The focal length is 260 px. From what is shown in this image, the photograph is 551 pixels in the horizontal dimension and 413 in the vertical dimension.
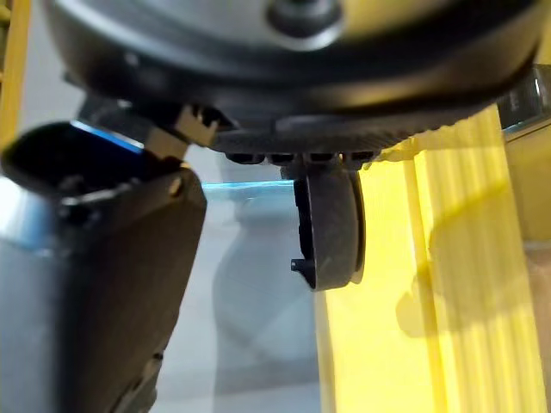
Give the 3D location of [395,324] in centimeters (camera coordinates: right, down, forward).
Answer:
(6.1, 6.0, 14.0)

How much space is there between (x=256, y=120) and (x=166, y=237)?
0.112 ft

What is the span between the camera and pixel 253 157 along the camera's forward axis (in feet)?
0.33

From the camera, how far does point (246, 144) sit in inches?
2.99

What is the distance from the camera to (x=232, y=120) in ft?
0.20

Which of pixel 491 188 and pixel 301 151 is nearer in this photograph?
pixel 301 151

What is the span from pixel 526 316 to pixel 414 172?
7.5 cm

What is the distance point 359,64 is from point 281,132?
0.02 metres

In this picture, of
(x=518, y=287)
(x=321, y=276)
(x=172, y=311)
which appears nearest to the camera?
(x=172, y=311)

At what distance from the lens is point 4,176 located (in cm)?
3.8

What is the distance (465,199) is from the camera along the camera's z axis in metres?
0.11

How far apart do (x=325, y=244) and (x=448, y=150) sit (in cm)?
7.2

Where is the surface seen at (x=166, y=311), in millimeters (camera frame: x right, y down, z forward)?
(-31, 26, 70)

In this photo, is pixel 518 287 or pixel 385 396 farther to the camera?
pixel 385 396

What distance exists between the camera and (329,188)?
0.14 meters

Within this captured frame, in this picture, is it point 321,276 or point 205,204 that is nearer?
point 205,204

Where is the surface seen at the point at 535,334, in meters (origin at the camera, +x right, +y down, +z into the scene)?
(0.101, 0.049, 0.102)

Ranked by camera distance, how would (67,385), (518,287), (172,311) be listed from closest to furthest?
(67,385), (172,311), (518,287)

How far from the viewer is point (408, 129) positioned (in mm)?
61

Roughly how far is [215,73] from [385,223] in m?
0.13

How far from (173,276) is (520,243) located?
134 millimetres

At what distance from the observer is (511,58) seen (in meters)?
0.05

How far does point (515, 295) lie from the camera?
0.10 m
